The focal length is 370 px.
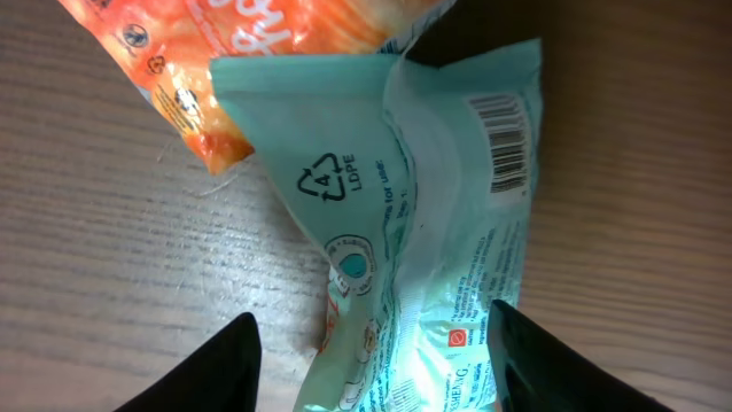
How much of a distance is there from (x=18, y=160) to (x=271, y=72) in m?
0.09

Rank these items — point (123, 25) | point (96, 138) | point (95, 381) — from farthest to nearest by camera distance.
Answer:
1. point (95, 381)
2. point (96, 138)
3. point (123, 25)

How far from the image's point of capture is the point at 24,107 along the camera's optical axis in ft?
0.35

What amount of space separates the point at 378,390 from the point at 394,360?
0.01 metres

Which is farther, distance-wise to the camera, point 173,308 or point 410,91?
point 173,308

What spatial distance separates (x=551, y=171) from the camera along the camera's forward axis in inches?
4.88

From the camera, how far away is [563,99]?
118mm

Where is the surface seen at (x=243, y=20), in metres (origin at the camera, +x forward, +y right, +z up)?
(0.082, -0.027, 0.042)

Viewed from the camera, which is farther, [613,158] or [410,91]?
[613,158]

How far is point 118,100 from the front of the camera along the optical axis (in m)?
0.11

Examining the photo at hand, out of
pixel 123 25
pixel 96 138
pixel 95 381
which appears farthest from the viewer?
pixel 95 381

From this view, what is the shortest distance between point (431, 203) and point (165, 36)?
0.232ft

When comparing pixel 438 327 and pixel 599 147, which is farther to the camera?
pixel 599 147

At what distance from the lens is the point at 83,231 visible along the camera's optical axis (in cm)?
11.8

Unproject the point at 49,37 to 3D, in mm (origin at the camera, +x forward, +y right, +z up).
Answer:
(102, -89, 47)

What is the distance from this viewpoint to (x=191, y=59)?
83 mm

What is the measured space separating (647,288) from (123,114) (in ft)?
0.62

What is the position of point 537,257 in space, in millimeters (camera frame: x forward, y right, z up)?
(133, 61, -18)

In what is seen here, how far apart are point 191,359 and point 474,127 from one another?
0.08 metres

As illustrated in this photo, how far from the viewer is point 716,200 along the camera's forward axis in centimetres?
13.1

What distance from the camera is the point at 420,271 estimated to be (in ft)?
0.30

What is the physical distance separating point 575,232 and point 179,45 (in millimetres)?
133

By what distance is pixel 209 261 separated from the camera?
12.4 cm
